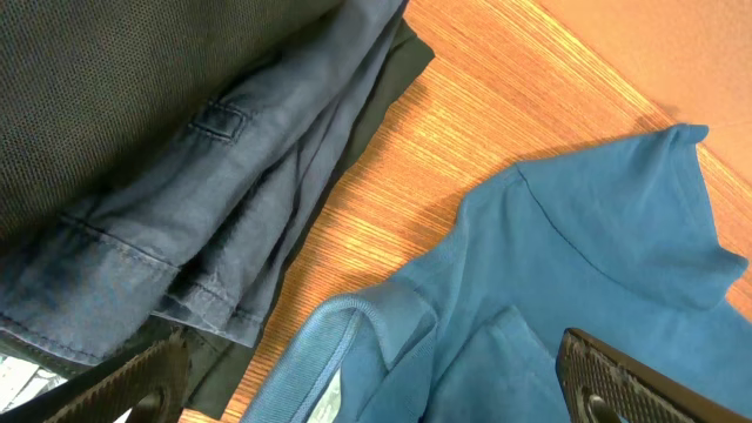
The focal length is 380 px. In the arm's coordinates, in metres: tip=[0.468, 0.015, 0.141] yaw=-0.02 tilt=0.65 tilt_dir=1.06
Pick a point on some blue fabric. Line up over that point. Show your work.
Blue fabric: pixel (581, 248)
Where the gripper would land: (291, 290)
Offset right in the picture ≈ 0.232 m
Offset up in the picture ≈ 0.029 m
Picture right, in the arm's axes = (cos(yaw), sin(yaw)) = (cos(-0.02), sin(-0.02)) = (1.000, -0.020)
Picture up, in the arm's axes = (-sin(yaw), cos(yaw)) = (0.020, 1.000)
Move = offset right * picture right + offset up * picture up = 0.232 * (1.000, -0.020) + 0.029 * (0.020, 1.000) = (0.233, 0.024) m
New position = tip + move = (0.468, 0.015) + (0.233, 0.024) = (0.701, 0.039) m
Length of the move = sqrt(0.233^2 + 0.024^2) = 0.234 m
Lined up to begin with (within 0.02 m)? 0.234 >= 0.02, so no
